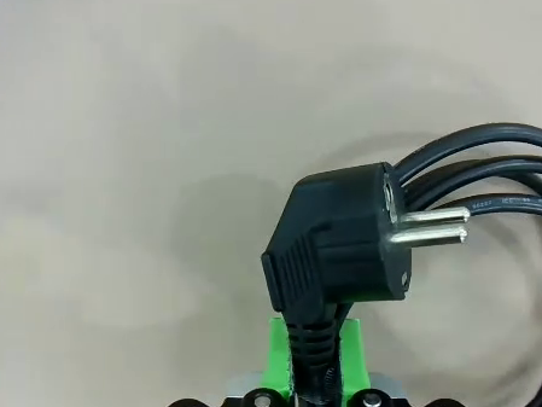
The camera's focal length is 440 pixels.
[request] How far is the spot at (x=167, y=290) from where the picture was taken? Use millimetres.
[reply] approximately 177 millimetres
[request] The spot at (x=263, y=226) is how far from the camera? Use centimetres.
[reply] approximately 17.2 centimetres
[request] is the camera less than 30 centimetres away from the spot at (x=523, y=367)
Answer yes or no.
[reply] yes
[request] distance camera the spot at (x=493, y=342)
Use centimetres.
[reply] approximately 16.9 centimetres
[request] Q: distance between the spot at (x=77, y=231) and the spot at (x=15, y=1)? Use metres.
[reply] approximately 0.119 metres
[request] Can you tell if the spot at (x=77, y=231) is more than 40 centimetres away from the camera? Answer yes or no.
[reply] no
